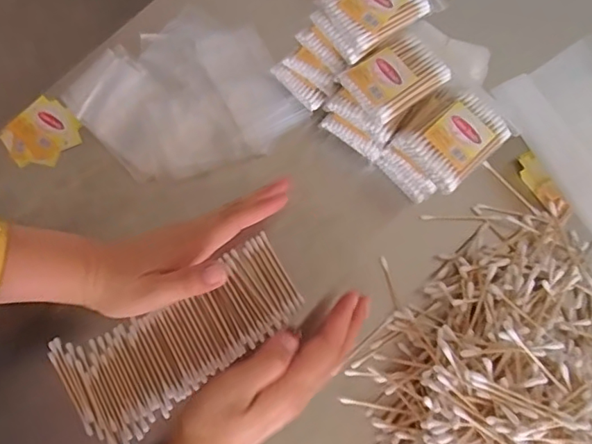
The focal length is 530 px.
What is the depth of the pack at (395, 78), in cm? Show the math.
Opposite edges: (358, 105), (435, 53)
Physical size ~ 7.6 cm
Apparent size = sqrt((435 - 358)**2 + (105 - 53)**2) = 93 px
Depth = focal length * physical size / apparent size = 530 * 7.6 / 93 = 43.3 cm
